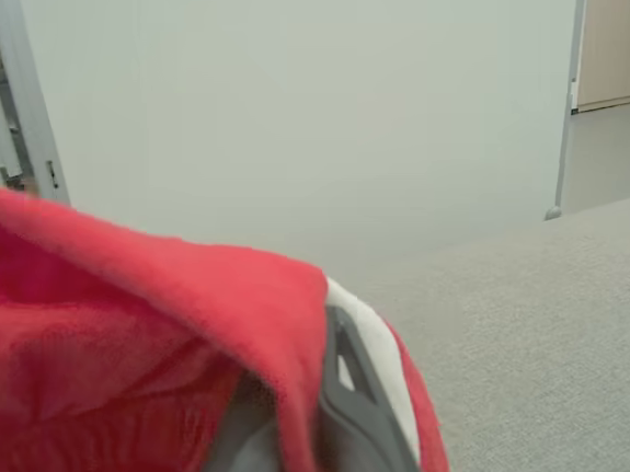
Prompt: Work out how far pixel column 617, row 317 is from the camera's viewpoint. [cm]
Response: 47.3cm.

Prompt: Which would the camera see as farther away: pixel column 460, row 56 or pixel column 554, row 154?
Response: Pixel column 554, row 154.

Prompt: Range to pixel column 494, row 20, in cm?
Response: 97.3cm.

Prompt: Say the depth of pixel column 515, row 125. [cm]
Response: 106.5cm.

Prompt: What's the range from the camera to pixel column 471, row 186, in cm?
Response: 105.7cm.

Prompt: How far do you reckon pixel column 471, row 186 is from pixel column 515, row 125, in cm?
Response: 14.4cm.

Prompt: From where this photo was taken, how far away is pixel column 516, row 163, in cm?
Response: 109.6cm.

